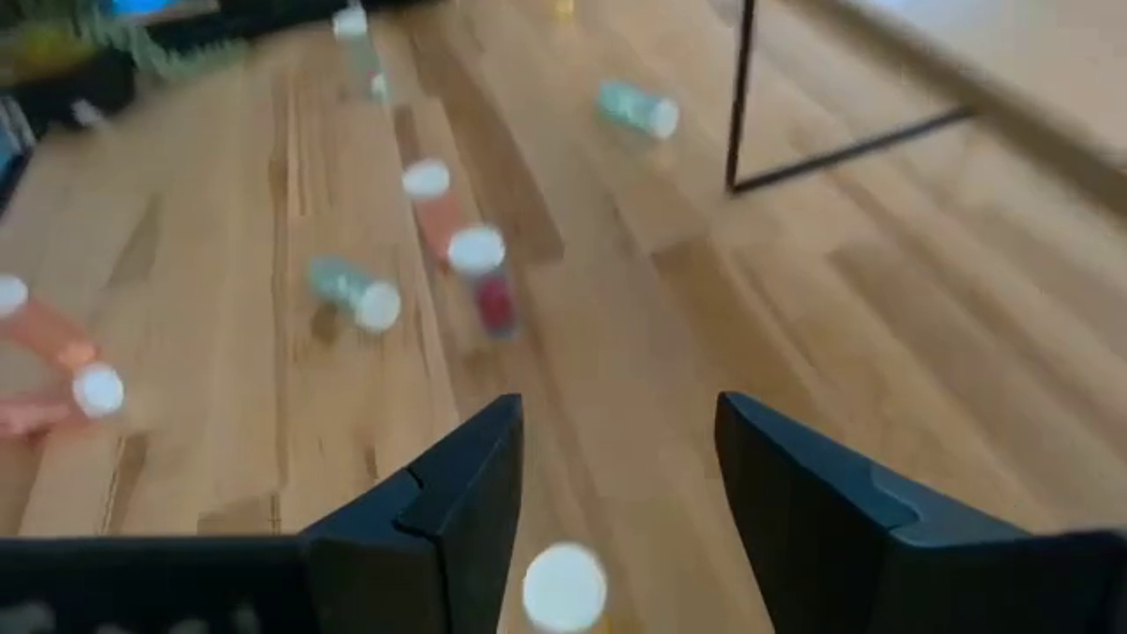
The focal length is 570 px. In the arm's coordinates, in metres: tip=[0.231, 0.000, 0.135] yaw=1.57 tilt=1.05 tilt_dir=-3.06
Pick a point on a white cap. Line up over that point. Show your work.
White cap: at (99, 388)
Going straight down, the gripper lands at: (650, 604)
Gap right in the picture ~ -0.292 m
Gap up in the picture ~ 0.110 m
Picture right, in the arm's axes = (cos(yaw), sin(yaw)) = (cos(1.57), sin(1.57)) = (0.001, 1.000)
Picture up, in the arm's axes = (-sin(yaw), cos(yaw)) = (-1.000, 0.001)
Move = gap right * picture right + gap up * picture up = -0.292 * (0.001, 1.000) + 0.110 * (-1.000, 0.001) = (-0.110, -0.292) m
Target = tip + move = (0.231, 0.000) + (-0.110, -0.292) = (0.121, -0.292) m
Length of the move = sqrt((-0.110)**2 + (-0.292)**2) = 0.312 m
Lined up to begin with (within 0.02 m)? 0.312 >= 0.02, so no
